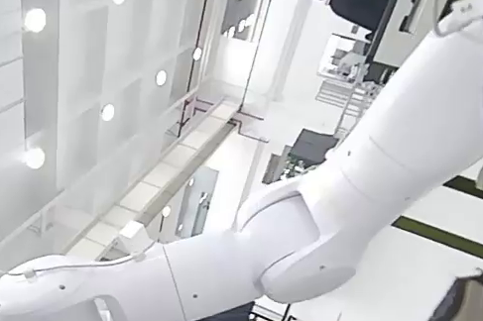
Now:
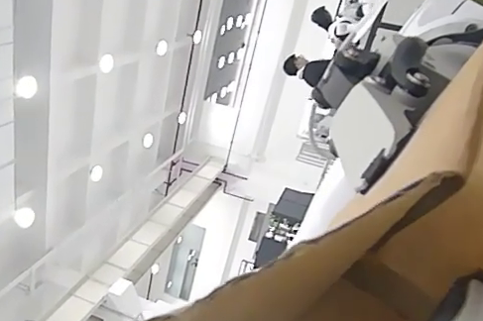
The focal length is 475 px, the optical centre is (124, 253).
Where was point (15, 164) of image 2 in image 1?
[25, 103]
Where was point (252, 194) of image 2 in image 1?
[267, 135]
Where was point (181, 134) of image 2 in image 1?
[196, 71]
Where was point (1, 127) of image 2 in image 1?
[10, 63]
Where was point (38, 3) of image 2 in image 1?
out of view
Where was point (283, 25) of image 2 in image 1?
out of view
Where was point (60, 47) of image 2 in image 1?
out of view
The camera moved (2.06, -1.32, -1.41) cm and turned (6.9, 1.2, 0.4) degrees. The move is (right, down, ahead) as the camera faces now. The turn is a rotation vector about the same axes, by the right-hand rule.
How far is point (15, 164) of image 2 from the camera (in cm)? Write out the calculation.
In image 1: (25, 103)
Lens distortion: small
Without the rotation = (25, 103) rotated by (-6.9, -1.2, -0.4) degrees = (17, 164)
Shift in x = 17 − 15 = 2 px, too small to triangulate
Estimated depth ≈ 540.1 cm
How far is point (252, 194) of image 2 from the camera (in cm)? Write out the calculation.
In image 1: (267, 135)
Lens distortion: small
Without the rotation = (267, 135) rotated by (-6.9, -1.2, -0.4) degrees = (253, 194)
Shift in x = 253 − 252 = 1 px, too small to triangulate
Estimated depth ≈ 660.2 cm
